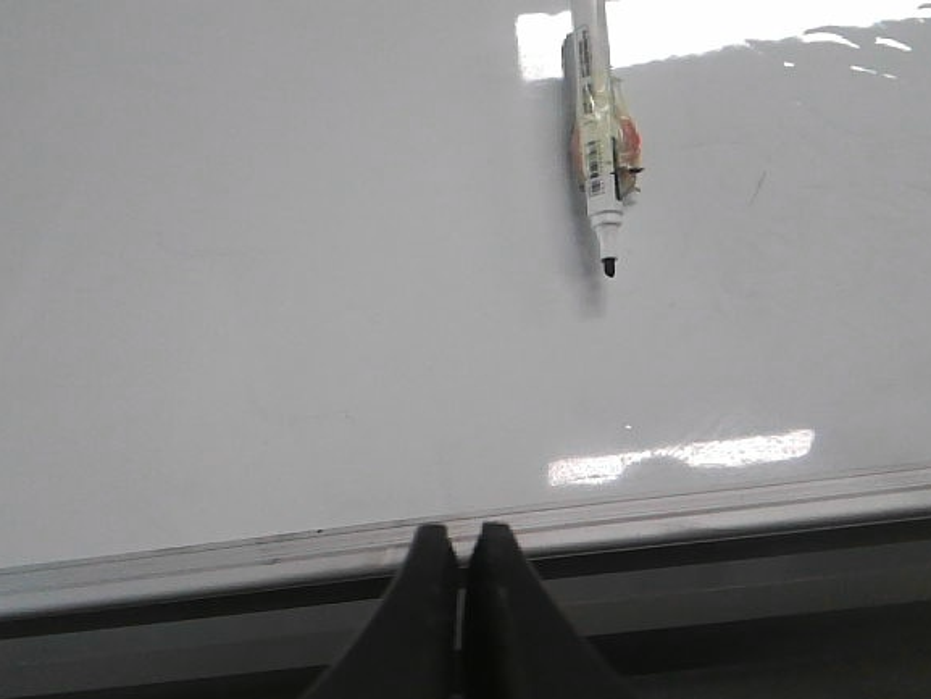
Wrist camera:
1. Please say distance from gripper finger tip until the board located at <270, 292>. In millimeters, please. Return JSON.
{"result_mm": 250}
